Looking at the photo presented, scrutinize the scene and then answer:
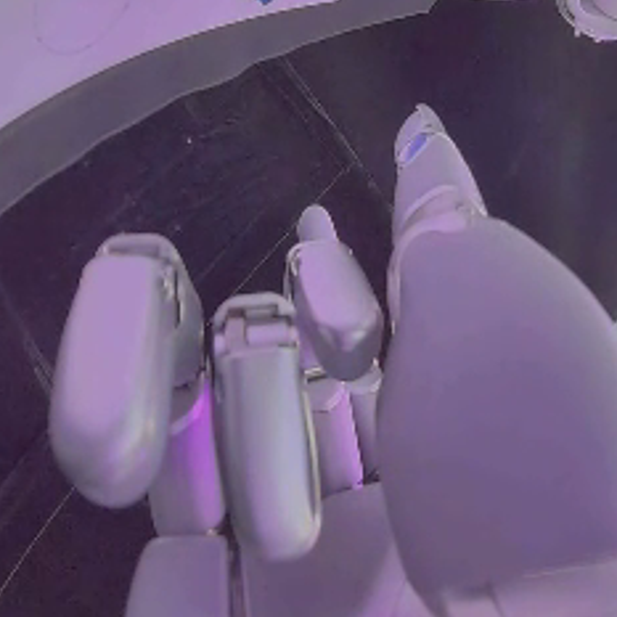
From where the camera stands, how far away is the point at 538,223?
926 mm

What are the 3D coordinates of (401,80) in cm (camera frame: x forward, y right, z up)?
(90.8, 24.1, 52.1)

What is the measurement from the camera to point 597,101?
704 mm

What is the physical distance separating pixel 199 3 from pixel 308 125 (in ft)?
2.527

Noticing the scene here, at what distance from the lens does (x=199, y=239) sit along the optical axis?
2.666 ft

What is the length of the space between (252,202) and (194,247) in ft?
0.546

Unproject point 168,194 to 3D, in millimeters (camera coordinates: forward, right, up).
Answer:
(801, -332, 198)

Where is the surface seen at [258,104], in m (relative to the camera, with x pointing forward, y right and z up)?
(0.909, -0.153, 0.427)

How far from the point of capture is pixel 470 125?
35.04 inches

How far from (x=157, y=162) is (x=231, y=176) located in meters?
0.181

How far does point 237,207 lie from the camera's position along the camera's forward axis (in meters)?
0.851

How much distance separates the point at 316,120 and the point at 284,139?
12.2 centimetres

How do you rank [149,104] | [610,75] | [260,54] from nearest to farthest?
[149,104] < [260,54] < [610,75]

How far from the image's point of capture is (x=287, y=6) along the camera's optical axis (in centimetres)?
31.9

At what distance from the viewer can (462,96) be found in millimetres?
863

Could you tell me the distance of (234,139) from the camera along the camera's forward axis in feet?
2.861

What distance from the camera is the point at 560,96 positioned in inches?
29.40

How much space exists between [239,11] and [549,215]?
101.9 centimetres

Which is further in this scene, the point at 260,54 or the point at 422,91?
the point at 422,91

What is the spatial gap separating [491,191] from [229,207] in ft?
2.433

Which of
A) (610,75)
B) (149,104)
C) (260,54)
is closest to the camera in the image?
(149,104)
